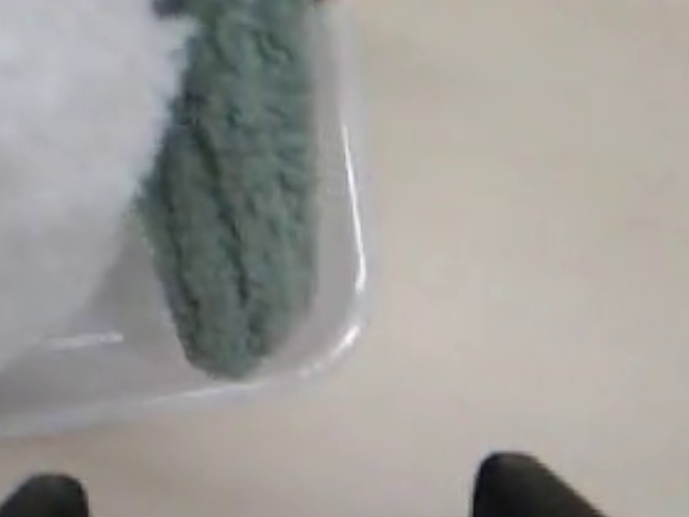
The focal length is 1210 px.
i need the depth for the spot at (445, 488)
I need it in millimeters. 322 mm
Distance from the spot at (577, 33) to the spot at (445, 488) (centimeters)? 12.9 cm
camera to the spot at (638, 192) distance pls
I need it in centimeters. 34.5 cm
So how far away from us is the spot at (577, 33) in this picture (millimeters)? 339 mm
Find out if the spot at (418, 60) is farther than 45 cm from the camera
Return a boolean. false
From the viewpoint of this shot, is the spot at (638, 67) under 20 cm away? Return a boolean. false
